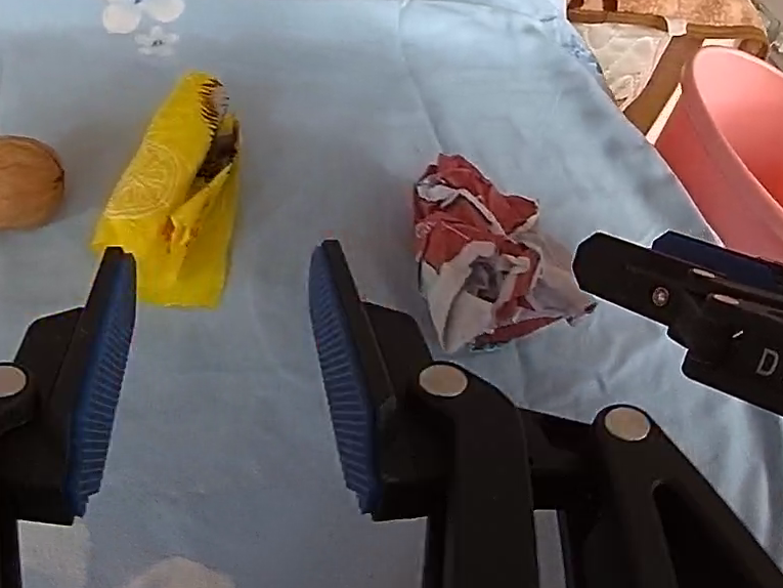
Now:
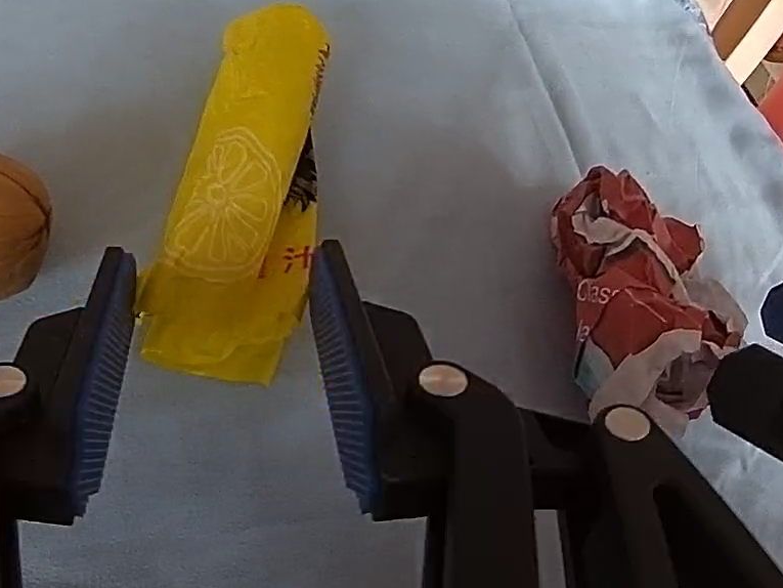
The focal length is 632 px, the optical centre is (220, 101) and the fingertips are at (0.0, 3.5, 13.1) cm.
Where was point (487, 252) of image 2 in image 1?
[361, 216]
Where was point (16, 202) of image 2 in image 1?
[48, 162]
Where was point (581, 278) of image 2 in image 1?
[421, 225]
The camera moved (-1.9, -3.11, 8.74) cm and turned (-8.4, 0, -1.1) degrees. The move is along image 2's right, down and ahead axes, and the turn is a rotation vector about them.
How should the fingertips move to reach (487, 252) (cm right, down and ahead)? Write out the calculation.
In image 1: (361, 216)
Lens distortion: too large to triangulate
Depth by eye: about 16.3 cm
Right of the camera: about 7.5 cm
Down from the camera: about 4.3 cm
From the fingertips = (right, down, depth) - fingertips = (7.5, 4.3, 16.3) - (0.0, 3.5, 13.1) = (7.5, 0.8, 3.2) cm
Is that point where the fingertips would close? no
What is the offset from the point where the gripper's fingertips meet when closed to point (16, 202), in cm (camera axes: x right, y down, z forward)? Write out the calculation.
In image 1: (48, 162)
Lens distortion: small
Corrected for the turn = (48, 162) rotated by (8.4, 0, 1.1) degrees = (48, 66)
Shift in y = 66 - 202 = -136 px
Pixels from centre = 66 - 101 = -35 px
Depth = (focal length * move down - pixels from centre * move ahead) / shift = (632 * (-3.11) - (-35) * 8.74) / (-136) = (-1965.52 - (-305.9)) / (-136) = -1659.62 / (-136) = 12.2 cm
Right of the camera: about -4.1 cm
Down from the camera: about 2.0 cm
From the fingertips = (right, down, depth) - fingertips = (-4.1, 2.0, 12.2) - (0.0, 3.5, 13.1) = (-4.1, -1.5, -0.9) cm
Is that point where the fingertips would close? maybe
